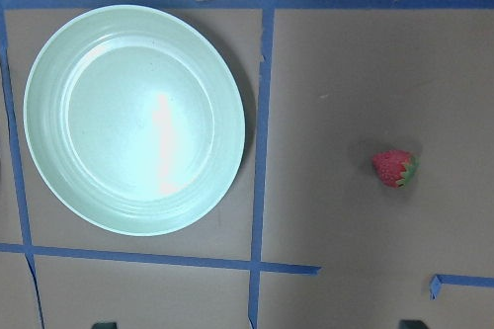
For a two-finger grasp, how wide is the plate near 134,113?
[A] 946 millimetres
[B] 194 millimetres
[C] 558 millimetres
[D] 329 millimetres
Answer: [B] 194 millimetres
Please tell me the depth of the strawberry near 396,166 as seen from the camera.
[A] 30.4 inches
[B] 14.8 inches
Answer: [B] 14.8 inches
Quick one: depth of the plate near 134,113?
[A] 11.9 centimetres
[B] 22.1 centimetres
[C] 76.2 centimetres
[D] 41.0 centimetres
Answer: [D] 41.0 centimetres
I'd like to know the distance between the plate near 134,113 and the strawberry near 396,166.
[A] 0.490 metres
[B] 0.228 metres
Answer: [B] 0.228 metres
